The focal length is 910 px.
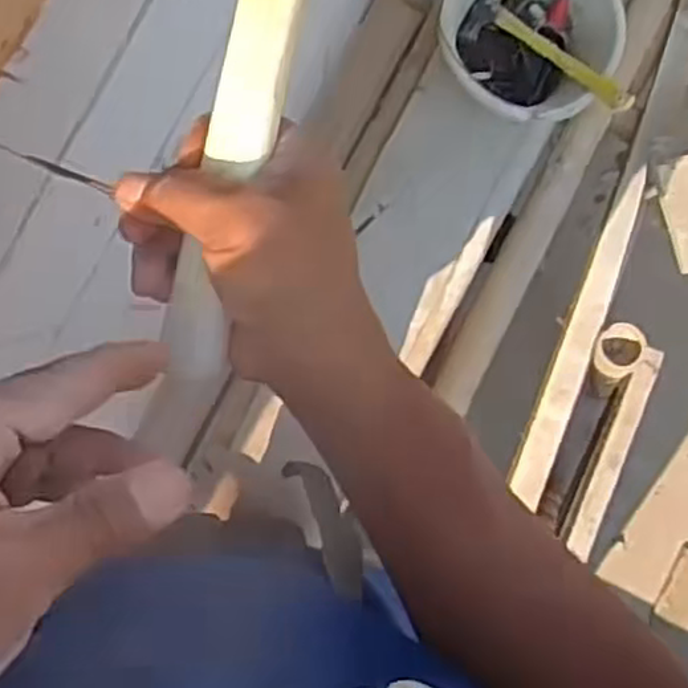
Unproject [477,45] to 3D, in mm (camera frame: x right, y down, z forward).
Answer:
(205, -456, 1356)

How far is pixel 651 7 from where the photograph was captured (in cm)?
147.5

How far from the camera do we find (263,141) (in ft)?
1.173

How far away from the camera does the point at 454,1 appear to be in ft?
4.057

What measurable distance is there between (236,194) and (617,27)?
42.64 inches

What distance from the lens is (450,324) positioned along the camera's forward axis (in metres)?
1.418

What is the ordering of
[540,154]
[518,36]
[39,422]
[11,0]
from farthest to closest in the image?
1. [540,154]
2. [518,36]
3. [11,0]
4. [39,422]

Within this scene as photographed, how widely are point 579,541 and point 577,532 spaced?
0.053ft

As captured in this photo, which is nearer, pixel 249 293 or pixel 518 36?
pixel 249 293

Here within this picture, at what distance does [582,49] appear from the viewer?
1307 millimetres

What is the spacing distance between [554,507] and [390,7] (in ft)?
4.585

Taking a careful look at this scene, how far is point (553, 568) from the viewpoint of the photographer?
36.5 cm

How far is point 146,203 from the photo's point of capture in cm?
35.0

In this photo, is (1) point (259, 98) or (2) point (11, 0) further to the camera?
(1) point (259, 98)

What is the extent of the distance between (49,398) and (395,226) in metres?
1.115

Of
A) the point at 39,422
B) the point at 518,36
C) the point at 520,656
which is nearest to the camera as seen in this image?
the point at 39,422

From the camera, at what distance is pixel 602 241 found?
4.746ft

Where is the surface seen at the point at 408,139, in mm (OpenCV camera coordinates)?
(100, -314, 1376)

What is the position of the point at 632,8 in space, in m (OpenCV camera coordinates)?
(0.489, -0.567, 1.483)

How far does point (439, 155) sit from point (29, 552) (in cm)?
115.2

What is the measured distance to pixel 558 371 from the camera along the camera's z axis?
1467 millimetres

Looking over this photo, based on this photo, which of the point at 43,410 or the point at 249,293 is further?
the point at 249,293

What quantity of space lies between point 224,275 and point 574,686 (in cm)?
20.4
